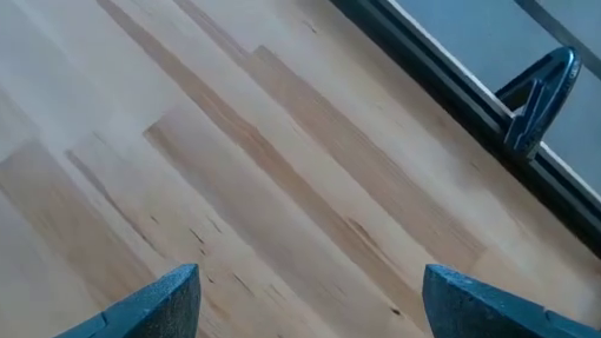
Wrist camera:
The black frame rail at pixel (480, 112) is at a depth of 28.4 cm.
Centering the claw on the black frame rail at pixel (480, 112) means moving it 13.7 cm right and 2.6 cm up.
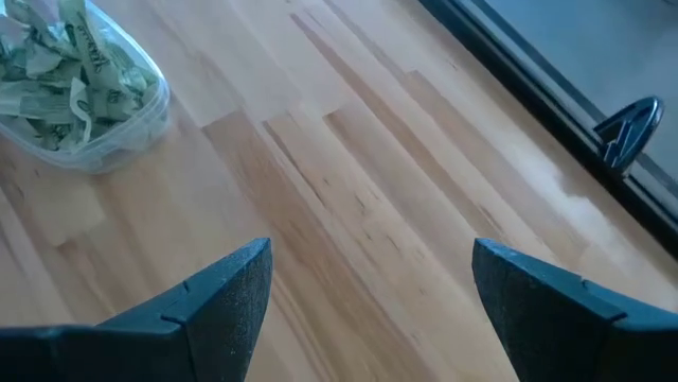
The container at pixel (125, 141) is at a depth of 22.9 cm.
Centering the claw on the container at pixel (125, 141) means moving it 15.8 cm left and 0.7 cm up.
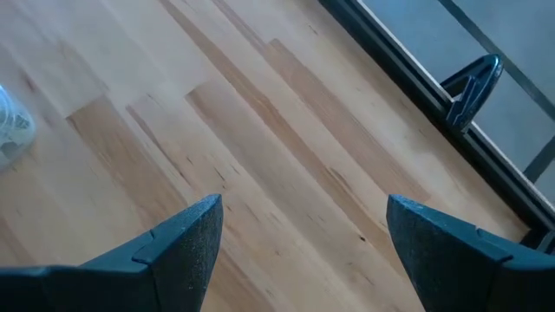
The black frame rail at pixel (506, 178) is at a depth of 28.3 cm.
Centering the claw on the container at pixel (18, 129) means moving it 20.9 cm left and 0.1 cm up.
